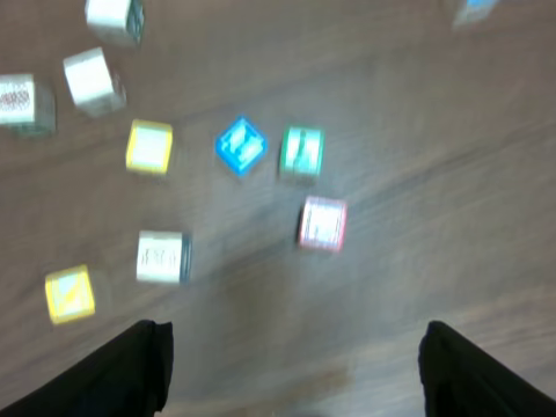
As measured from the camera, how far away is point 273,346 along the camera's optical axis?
11.23 inches

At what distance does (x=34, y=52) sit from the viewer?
312mm

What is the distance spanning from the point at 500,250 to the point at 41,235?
1.189 feet

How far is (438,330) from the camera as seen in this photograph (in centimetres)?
8.5

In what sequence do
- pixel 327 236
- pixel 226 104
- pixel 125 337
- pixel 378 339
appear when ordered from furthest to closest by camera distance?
pixel 226 104 > pixel 378 339 > pixel 327 236 > pixel 125 337

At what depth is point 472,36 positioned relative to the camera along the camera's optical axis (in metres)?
0.315

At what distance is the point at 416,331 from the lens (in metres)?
0.287

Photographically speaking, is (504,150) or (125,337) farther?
(504,150)

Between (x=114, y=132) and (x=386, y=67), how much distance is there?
0.752 feet

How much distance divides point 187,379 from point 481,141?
29.8cm

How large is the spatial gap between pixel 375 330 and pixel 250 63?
0.775 feet

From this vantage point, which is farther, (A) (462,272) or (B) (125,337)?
(A) (462,272)

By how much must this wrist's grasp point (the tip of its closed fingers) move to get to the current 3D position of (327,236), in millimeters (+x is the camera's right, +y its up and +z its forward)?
(34, 14, 170)

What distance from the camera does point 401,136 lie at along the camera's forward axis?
30.4 centimetres

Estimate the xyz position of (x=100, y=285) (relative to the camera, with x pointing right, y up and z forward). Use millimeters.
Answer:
(-137, -59, 290)

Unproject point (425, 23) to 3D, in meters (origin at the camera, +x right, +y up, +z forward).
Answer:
(0.126, 0.157, 0.316)

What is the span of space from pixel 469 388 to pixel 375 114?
266 mm

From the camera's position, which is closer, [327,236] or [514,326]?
[327,236]

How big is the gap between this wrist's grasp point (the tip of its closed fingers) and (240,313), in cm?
20.0

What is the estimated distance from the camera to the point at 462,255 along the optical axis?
0.293 m

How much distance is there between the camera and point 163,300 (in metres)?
0.289

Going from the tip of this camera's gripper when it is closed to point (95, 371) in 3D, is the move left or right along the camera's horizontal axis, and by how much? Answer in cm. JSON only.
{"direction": "left", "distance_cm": 3.3}

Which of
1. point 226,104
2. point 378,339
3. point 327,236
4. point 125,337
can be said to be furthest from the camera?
point 226,104

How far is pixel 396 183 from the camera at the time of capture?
11.79 inches

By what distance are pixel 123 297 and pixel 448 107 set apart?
301mm

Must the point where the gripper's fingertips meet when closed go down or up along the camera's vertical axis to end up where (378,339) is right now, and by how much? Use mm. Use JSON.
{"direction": "down", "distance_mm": 67}

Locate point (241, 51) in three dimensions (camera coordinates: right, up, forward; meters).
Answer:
(-0.030, 0.130, 0.312)
